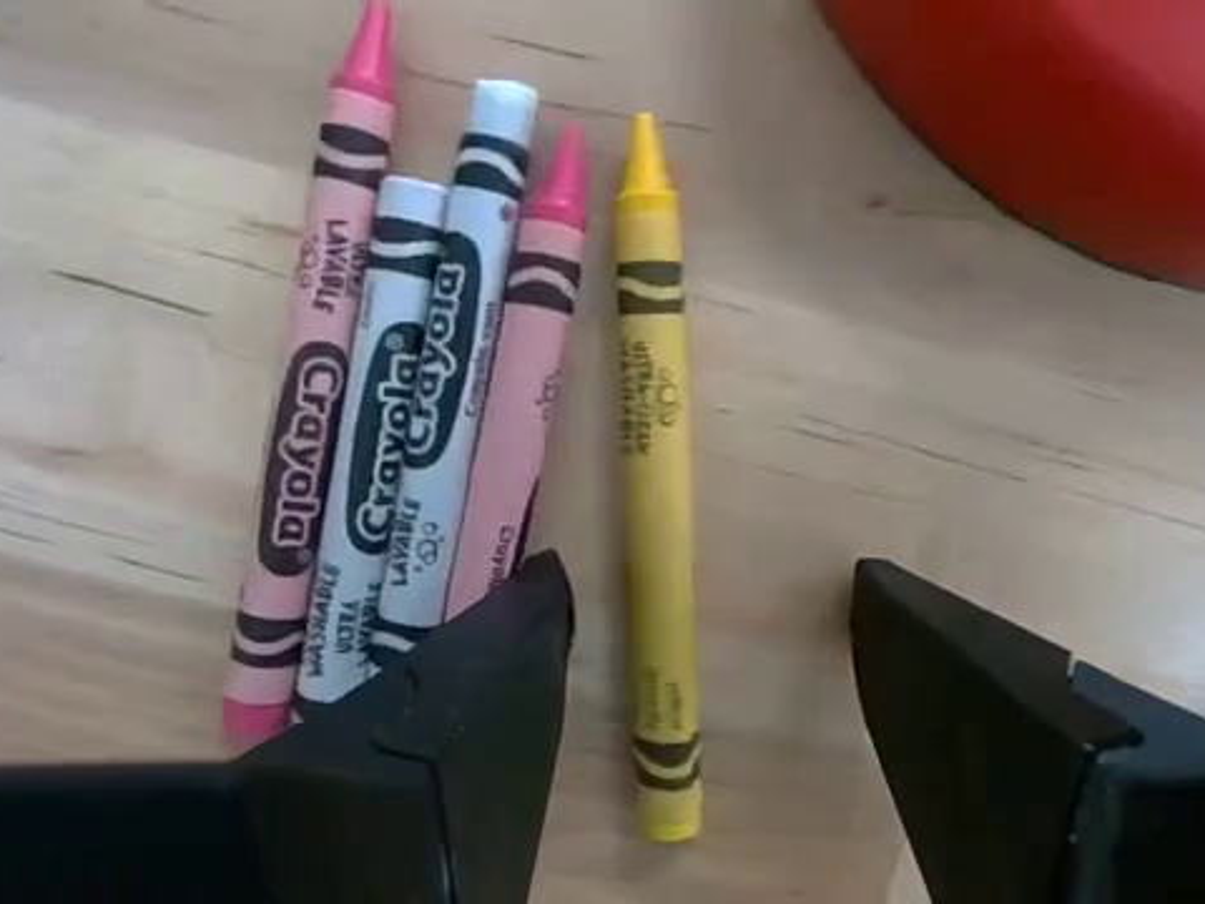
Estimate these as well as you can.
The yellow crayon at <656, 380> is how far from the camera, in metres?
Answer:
0.103
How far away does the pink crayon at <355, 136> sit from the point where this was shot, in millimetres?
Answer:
100
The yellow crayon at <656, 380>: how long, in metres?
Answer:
0.094
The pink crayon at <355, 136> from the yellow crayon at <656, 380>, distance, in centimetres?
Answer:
4.8
